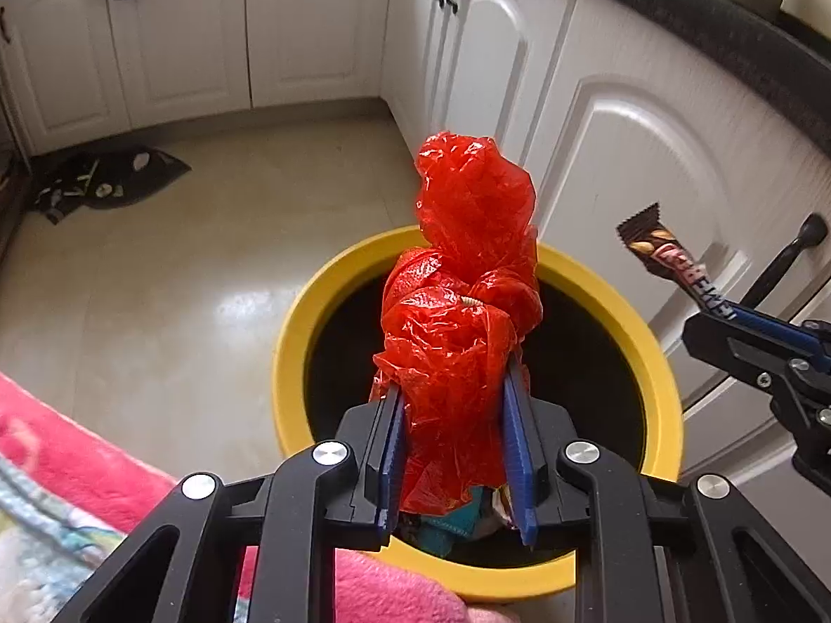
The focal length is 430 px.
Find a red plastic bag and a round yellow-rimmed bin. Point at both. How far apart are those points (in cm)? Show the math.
Red plastic bag: at (459, 306), depth: about 11.2 cm
Round yellow-rimmed bin: at (370, 258), depth: about 30.2 cm
Gap in the image plane: about 6.1 cm
Depth gap = 30.2 - 11.2 = 19.0 cm
Total distance = sqrt(gap in the image plane^2 + depth gap^2) = sqrt(6.1^2 + 19.0^2) = 20.0 cm
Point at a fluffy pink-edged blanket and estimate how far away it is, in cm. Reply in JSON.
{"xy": [393, 607], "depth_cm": 13.3}
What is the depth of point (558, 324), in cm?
35.6
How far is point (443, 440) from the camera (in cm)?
10.0
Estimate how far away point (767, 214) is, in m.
0.260
